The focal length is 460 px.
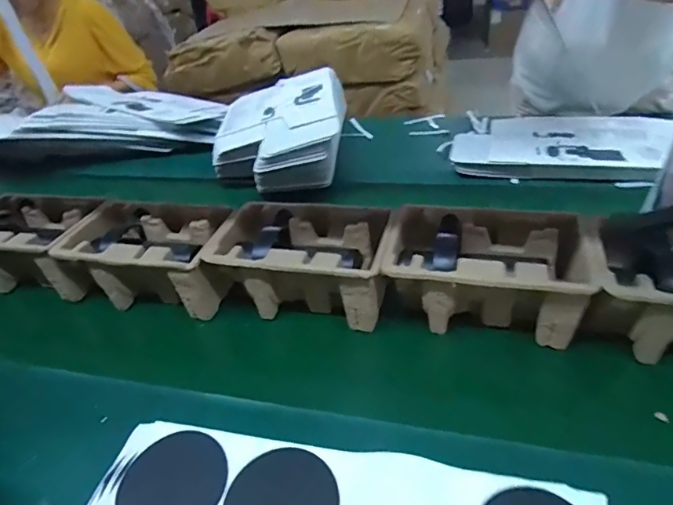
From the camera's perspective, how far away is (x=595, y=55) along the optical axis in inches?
37.87

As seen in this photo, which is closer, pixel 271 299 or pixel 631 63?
pixel 271 299

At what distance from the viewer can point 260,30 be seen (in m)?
1.731

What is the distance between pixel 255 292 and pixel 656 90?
966 mm

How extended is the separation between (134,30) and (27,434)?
220.0 cm

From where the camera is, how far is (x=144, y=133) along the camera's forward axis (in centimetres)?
113.3

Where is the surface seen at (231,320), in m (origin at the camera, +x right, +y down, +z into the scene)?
(-0.146, 0.094, 0.639)

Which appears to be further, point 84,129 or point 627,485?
point 84,129

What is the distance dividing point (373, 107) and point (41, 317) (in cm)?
131.1

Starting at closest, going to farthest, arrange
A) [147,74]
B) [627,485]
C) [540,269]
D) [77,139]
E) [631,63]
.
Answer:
[627,485] → [540,269] → [631,63] → [77,139] → [147,74]

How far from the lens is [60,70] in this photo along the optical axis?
1547mm

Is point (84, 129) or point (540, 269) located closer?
point (540, 269)

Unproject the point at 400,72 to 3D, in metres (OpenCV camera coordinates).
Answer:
(0.240, -0.675, 1.726)

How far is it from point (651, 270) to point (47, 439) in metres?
0.677

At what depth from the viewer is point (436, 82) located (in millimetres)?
2198

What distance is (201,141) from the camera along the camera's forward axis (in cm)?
114.3

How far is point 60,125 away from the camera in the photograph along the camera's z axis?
1.133m

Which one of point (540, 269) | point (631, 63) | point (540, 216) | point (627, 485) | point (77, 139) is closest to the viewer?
point (627, 485)

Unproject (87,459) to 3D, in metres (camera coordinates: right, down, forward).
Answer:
(-0.263, 0.219, 0.487)

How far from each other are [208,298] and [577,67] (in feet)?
2.923

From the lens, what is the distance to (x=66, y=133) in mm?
1077

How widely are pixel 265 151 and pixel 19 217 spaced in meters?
0.427

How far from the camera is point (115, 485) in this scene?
1.343 feet
